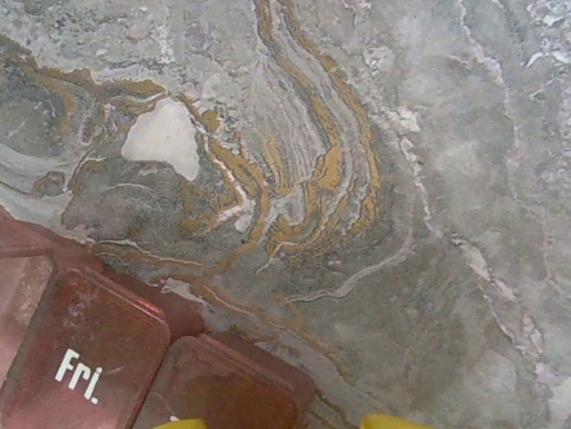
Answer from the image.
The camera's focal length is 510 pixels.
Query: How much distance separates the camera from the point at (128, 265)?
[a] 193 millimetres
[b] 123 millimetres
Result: [b] 123 millimetres
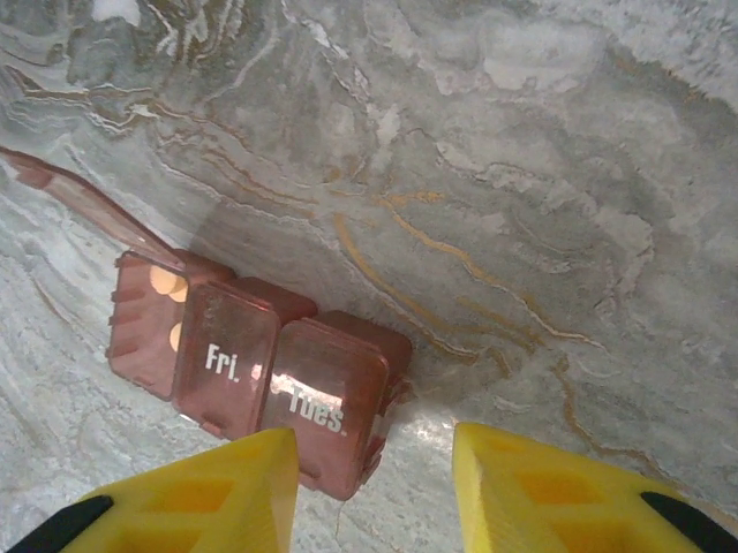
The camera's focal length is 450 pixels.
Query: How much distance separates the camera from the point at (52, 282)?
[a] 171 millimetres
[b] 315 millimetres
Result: [a] 171 millimetres
